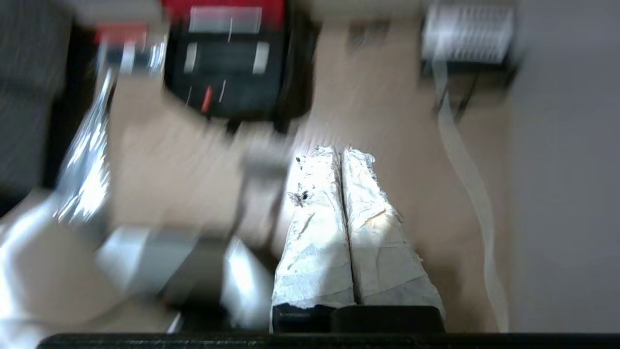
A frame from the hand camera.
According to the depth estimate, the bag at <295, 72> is 26.9 inches from the camera.
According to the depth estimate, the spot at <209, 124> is 32.4 inches from the camera.
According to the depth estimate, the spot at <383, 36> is 32.3 inches from the camera.
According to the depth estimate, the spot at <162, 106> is 35.4 inches from the camera.
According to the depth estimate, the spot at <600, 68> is 19.3 inches from the camera.
